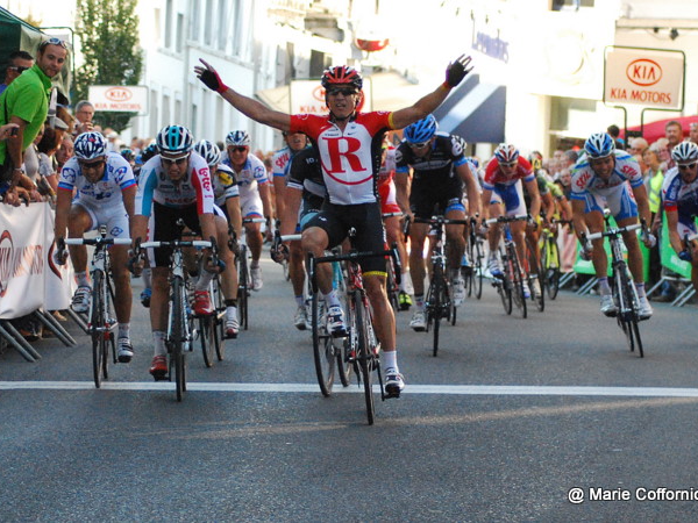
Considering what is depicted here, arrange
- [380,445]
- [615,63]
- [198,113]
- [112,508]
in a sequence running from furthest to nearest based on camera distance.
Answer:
[198,113], [615,63], [380,445], [112,508]

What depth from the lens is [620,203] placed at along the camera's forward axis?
1464 centimetres

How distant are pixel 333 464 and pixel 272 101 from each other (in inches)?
1460

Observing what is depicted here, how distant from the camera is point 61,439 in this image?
839 centimetres

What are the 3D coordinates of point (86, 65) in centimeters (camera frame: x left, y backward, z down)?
(673, -4294, -503)

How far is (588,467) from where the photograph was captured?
24.8 feet

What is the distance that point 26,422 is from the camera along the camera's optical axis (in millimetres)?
9042

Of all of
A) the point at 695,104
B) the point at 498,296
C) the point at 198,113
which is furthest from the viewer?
the point at 198,113

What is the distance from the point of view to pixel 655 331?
1589 centimetres

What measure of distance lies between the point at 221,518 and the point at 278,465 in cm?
124

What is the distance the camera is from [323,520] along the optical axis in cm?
636

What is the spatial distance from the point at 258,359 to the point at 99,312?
2011 millimetres

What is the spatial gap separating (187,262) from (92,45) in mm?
31758

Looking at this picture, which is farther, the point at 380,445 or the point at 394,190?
the point at 394,190

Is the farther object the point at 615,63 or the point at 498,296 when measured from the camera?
the point at 615,63

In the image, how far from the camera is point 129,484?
23.4 feet

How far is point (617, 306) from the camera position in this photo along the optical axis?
543 inches

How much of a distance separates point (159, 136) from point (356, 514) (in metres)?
4.77

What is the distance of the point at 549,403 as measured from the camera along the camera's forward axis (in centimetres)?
991

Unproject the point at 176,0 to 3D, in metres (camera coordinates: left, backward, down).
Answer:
(5.64, -54.51, -8.53)

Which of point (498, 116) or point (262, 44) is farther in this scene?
point (262, 44)

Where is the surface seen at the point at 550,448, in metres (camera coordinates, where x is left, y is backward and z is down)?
(-0.99, -8.15, 0.92)

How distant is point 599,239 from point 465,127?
63.1 ft
